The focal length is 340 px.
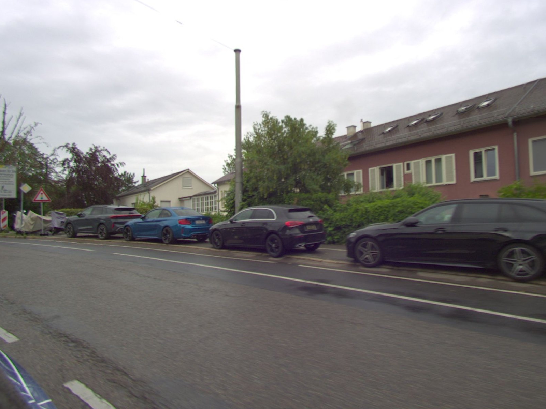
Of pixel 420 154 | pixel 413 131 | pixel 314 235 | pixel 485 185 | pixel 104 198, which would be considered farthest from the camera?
pixel 104 198

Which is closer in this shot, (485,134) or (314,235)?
(314,235)

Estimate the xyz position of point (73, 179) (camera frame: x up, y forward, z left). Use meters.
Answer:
(2.87, 41.72, 23.74)

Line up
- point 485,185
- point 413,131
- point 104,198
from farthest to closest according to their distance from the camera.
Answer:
1. point 104,198
2. point 413,131
3. point 485,185

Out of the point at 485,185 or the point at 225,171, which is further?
the point at 225,171

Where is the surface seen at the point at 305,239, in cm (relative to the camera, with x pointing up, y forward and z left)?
(-90, 911, -88)

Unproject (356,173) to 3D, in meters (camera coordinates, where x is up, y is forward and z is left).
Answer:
(1.87, 21.08, -5.21)

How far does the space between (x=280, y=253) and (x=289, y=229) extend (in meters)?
0.67

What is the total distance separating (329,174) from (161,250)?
7400mm

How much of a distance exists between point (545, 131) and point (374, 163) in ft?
27.5

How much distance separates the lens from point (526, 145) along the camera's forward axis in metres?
13.8

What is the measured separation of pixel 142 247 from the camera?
13491 mm

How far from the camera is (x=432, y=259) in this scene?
22.1ft

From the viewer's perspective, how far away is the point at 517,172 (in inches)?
553

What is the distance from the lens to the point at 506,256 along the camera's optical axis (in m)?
5.78

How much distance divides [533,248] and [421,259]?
6.13 feet

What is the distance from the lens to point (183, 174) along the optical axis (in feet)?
136

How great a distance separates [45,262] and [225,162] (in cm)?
3630

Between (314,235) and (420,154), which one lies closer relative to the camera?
(314,235)

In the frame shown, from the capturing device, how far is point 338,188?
14569 millimetres

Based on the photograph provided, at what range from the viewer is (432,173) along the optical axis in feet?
57.3

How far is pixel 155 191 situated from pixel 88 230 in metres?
23.5

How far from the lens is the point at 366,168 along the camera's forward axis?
20.5 m
